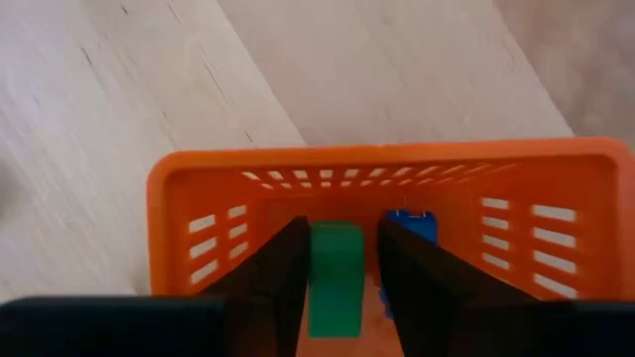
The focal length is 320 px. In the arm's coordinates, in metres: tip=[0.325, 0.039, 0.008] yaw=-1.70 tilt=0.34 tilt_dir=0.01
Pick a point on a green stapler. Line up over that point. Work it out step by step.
Green stapler: at (333, 273)
Spot straight below the gripper: (346, 232)
Offset right in the picture ≈ -0.005 m
Offset up in the picture ≈ -0.010 m
Picture right, in the arm's axes = (cos(yaw), sin(yaw)) = (cos(-1.70), sin(-1.70)) = (-0.129, -0.992)
Picture up, in the arm's axes = (-sin(yaw), cos(yaw)) = (0.992, -0.129)
Move = offset right · picture right + offset up · picture up = -0.005 · (-0.129, -0.992) + (-0.010) · (0.992, -0.129) = (-0.009, 0.006) m
New position = tip + move = (0.325, 0.039) + (-0.009, 0.006) = (0.316, 0.045) m
Distance to move = √((-0.009)² + 0.006²) = 0.011 m
Lined up before the move (within 0.02 m)? 0.011 < 0.02, so yes
